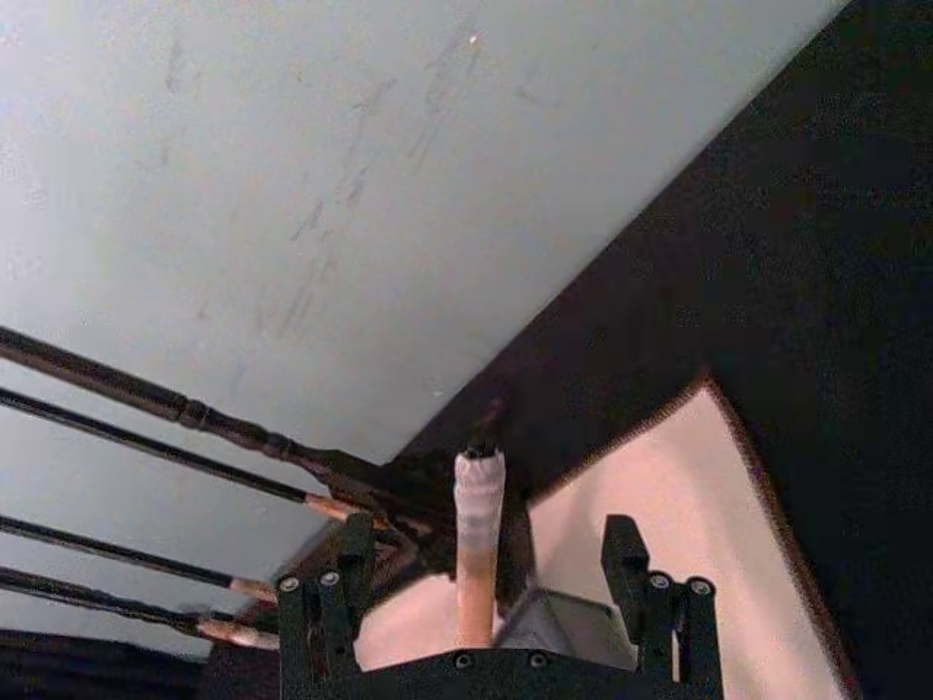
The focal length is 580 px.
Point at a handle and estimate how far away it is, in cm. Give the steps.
Position in the image: (477, 527)
Edges: (457, 547), (497, 547)
Size in pixels = 497 - 457 = 40 px
Actual size ≈ 1.3 cm
Distance from the camera = focal length · actual size / size in pixels = 580 · 1.3 / 40 = 18.9 cm
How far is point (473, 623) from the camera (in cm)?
20.2
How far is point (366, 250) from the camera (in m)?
0.412
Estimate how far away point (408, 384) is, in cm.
51.5
